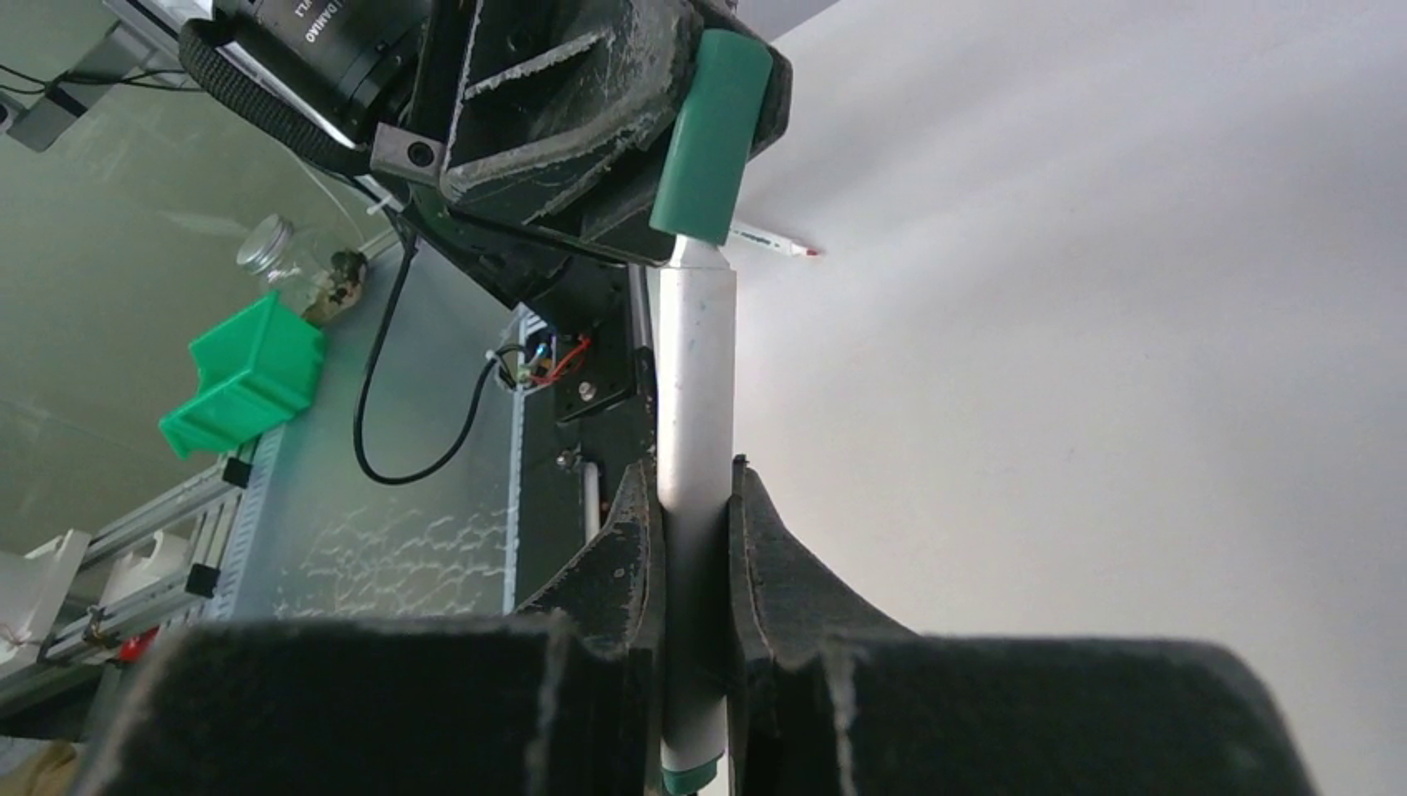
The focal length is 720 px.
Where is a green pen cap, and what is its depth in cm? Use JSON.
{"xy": [710, 141], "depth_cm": 10.8}
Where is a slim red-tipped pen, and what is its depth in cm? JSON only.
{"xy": [777, 244], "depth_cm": 52.5}
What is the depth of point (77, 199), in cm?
180.8
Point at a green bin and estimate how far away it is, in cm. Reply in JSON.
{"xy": [249, 372], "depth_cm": 71.3}
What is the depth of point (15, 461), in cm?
189.2
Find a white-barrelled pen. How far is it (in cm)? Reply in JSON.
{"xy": [692, 372], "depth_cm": 11.5}
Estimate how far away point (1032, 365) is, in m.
0.38
